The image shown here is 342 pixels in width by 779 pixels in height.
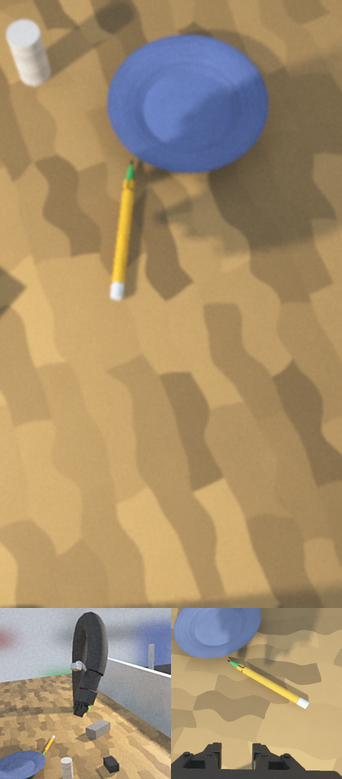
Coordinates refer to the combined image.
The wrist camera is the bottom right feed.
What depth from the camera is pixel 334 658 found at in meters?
0.290

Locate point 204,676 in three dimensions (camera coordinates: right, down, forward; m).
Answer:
(-0.082, -0.026, 0.298)

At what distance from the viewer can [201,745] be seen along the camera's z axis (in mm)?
255

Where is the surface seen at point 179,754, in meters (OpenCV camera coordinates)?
(-0.104, 0.082, 0.253)

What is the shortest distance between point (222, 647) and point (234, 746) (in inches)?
6.13

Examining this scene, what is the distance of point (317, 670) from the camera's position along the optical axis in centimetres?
28.5

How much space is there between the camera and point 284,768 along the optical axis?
4.92 inches

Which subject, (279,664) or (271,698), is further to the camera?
(279,664)

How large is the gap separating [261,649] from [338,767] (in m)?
0.194

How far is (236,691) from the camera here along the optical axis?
0.283 meters

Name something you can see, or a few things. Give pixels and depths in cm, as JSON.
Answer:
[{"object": "pen", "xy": [271, 685], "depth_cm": 27.1}, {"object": "plate", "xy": [215, 630], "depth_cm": 33.0}]

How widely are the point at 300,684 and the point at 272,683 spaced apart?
0.135ft

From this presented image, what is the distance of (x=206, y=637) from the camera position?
0.326m

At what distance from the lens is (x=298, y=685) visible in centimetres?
27.8

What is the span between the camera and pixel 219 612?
34.6 centimetres

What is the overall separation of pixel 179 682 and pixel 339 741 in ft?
0.789
